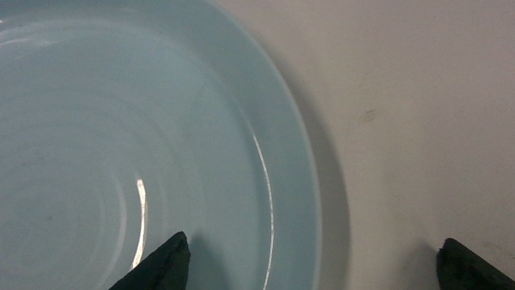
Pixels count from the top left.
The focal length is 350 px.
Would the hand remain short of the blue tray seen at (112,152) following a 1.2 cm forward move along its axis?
Yep

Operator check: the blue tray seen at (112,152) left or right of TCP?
Left

